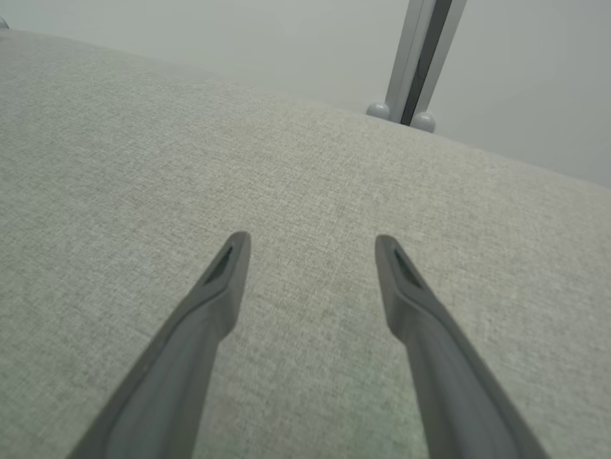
Of the surface at (367, 316) and the surface at (23, 112), the lower depth value goes to the surface at (367, 316).
Of the surface at (487, 162) and the surface at (521, 131), the lower depth value goes to the surface at (487, 162).
Of the surface at (323, 186) and the surface at (54, 288), the lower depth value goes to the surface at (54, 288).
In the real scene, the surface at (521, 131) and the surface at (54, 288) are separated by 579 millimetres, point to point.
The distance from the camera to the surface at (182, 47) is 608 millimetres.
